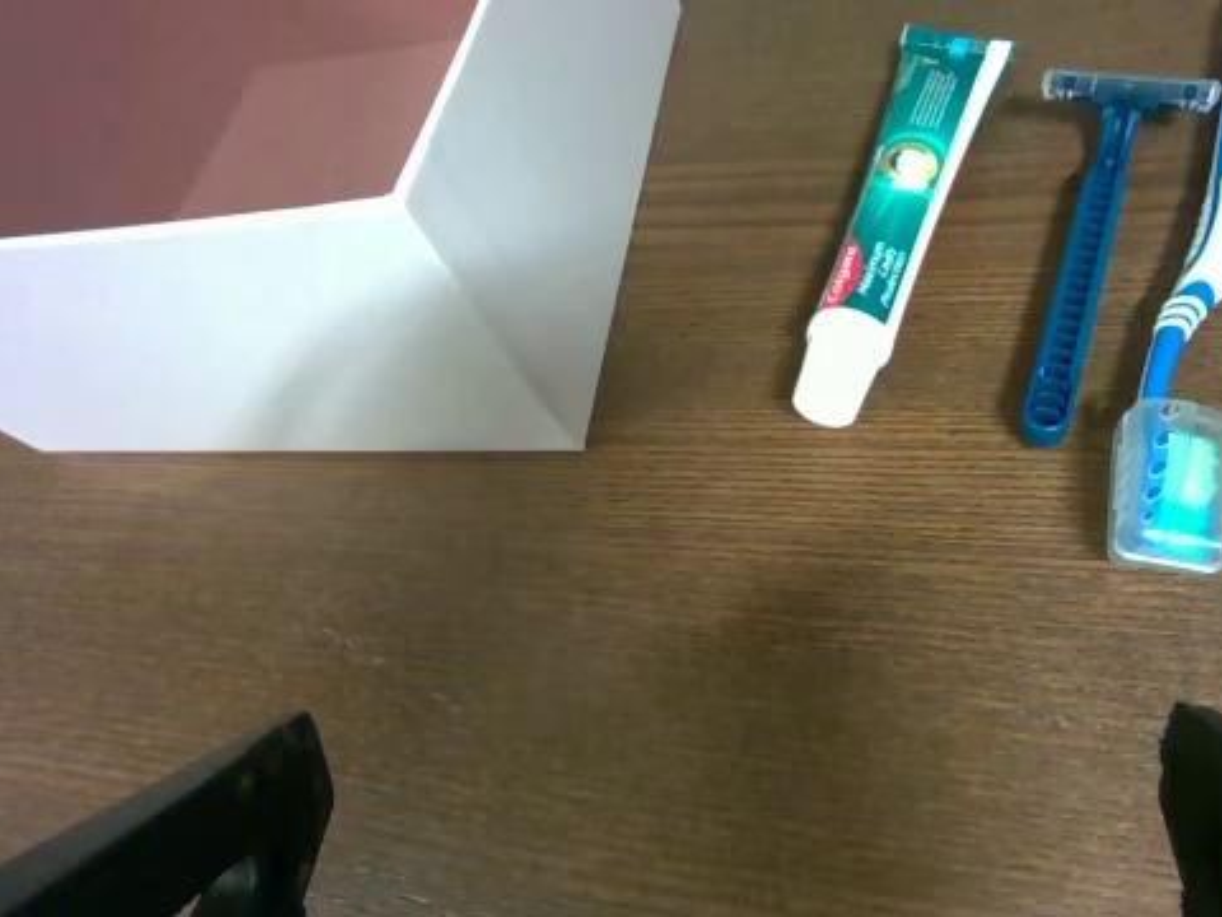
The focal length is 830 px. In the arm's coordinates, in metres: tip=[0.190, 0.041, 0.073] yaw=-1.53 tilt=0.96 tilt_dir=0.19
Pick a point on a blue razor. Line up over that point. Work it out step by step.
Blue razor: at (1129, 98)
Where the gripper would land: (811, 832)
Error right in the image: about 0.096 m
Error up in the image: about 0.180 m
Image right, in the arm's axes = (cos(yaw), sin(yaw)) = (cos(-1.53), sin(-1.53)) = (0.041, -0.999)
Image up, in the arm's axes = (-sin(yaw), cos(yaw)) = (0.999, 0.041)
Move = error right * image right + error up * image up = 0.096 * (0.041, -0.999) + 0.180 * (0.999, 0.041) = (0.184, -0.089) m
Goal = tip + move = (0.190, 0.041) + (0.184, -0.089) = (0.374, -0.048) m
Distance to move = sqrt(0.184^2 + (-0.089)^2) = 0.204 m
Lined up already (within 0.02 m)? 0.204 >= 0.02, so no
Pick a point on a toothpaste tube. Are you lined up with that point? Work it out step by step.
Toothpaste tube: at (953, 64)
Where the gripper would land: (811, 832)
Error right in the image: about 0.054 m
Error up in the image: about 0.210 m
Image right, in the arm's axes = (cos(yaw), sin(yaw)) = (cos(-1.53), sin(-1.53)) = (0.041, -0.999)
Image up, in the arm's axes = (-sin(yaw), cos(yaw)) = (0.999, 0.041)
Move = error right * image right + error up * image up = 0.054 * (0.041, -0.999) + 0.210 * (0.999, 0.041) = (0.212, -0.045) m
Goal = tip + move = (0.190, 0.041) + (0.212, -0.045) = (0.402, -0.004) m
Distance to move = sqrt(0.212^2 + (-0.045)^2) = 0.217 m
Lined up (within 0.02 m)? 0.217 >= 0.02, so no
